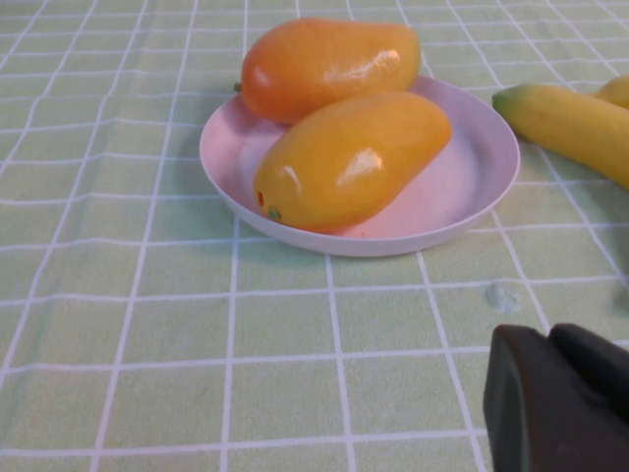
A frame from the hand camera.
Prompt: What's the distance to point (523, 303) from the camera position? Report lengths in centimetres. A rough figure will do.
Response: 29 centimetres.

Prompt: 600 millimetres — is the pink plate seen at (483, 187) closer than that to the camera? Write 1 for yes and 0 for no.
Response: 1

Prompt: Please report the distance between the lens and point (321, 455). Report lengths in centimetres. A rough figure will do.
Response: 23 centimetres.

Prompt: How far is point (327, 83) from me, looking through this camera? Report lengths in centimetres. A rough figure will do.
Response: 36 centimetres.

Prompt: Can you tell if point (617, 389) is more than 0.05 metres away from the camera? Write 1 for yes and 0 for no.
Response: 1

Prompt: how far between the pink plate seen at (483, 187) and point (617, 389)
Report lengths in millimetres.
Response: 275 millimetres.

